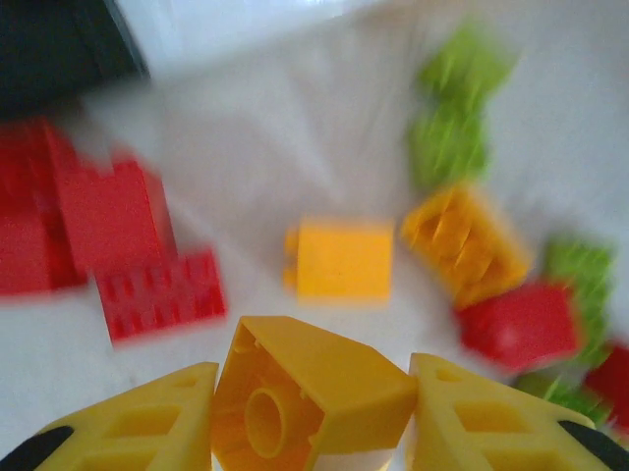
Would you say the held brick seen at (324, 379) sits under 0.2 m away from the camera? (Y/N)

Y

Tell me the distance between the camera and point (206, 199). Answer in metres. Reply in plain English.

The estimated depth of point (206, 199) from the camera is 0.180 m.

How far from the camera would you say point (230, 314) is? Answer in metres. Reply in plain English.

The distance from the camera to point (230, 314) comes out to 0.181 m.

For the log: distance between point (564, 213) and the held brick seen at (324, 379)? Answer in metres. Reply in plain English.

Measured in 3D, the distance from point (564, 213) to the held brick seen at (324, 379) is 0.187 m.

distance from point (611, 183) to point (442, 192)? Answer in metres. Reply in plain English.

Measured point to point, point (611, 183) and point (442, 192) are 0.111 m apart.

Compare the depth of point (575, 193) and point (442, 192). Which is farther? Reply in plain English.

In terms of distance to the camera, between point (575, 193) and point (442, 192) the larger belongs to point (575, 193).

